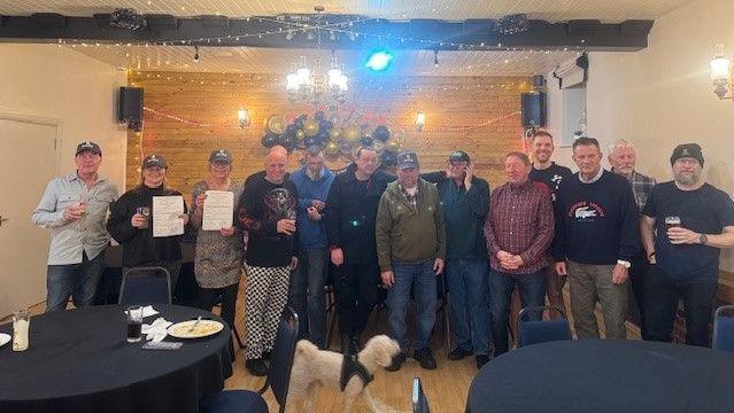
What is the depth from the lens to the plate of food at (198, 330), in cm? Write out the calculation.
Edges: (167, 331), (224, 327)
Physical span across the line of sight ≈ 26.3 cm
Apparent span = √((224 - 167)² + (331 - 327)²) = 57 px
Focal length ≈ 460 px
Distance = focal length × physical span / apparent span = 460 × 26.3 / 57 = 212.2 cm
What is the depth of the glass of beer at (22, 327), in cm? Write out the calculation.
Edges: (22, 309), (20, 351)
Physical span across the line of sight ≈ 17.3 cm
Apparent span = √((22 - 20)² + (351 - 309)²) = 42 px
Distance = focal length × physical span / apparent span = 460 × 17.3 / 42 = 189.5 cm
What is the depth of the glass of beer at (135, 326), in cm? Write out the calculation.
Edges: (134, 306), (134, 342)
Physical span across the line of sight ≈ 15.6 cm
Apparent span = 342 - 306 = 36 px
Distance = focal length × physical span / apparent span = 460 × 15.6 / 36 = 199.3 cm
